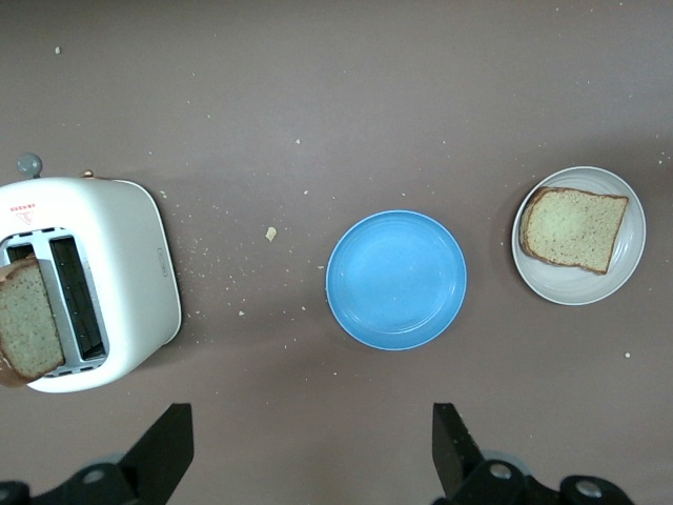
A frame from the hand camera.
### Please give the three-axis offset from the jaws to the toaster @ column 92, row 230. Answer in centimetres. Round it.
24 cm to the left; 7 cm up; 25 cm forward

### Along the gripper's forward direction, how far do the fingertips have left to the blue plate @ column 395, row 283 in centimetres? Round it.
43 cm

### How far does the blue plate sit to either side of the jaws in centimetres? Round it.
9 cm to the right

